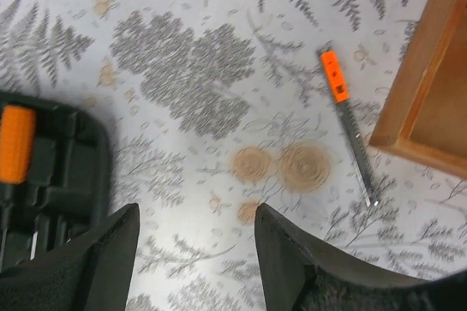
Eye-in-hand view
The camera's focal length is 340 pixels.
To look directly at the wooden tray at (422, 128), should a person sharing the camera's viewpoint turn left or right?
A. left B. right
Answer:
B
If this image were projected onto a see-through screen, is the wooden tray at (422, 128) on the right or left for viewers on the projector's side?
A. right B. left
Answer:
A
